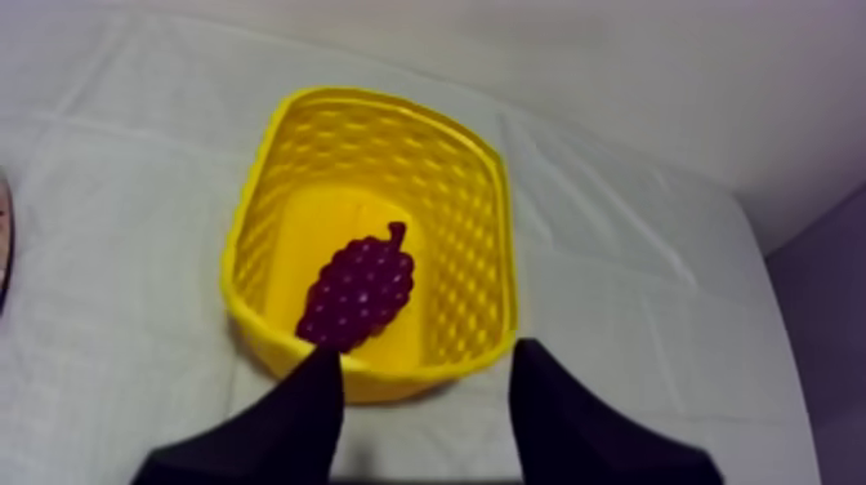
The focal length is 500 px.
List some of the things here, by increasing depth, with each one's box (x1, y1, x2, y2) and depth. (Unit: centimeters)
- purple toy grapes: [296, 222, 414, 352]; 35.1 cm
- yellow plastic basket: [222, 88, 517, 402]; 42.1 cm

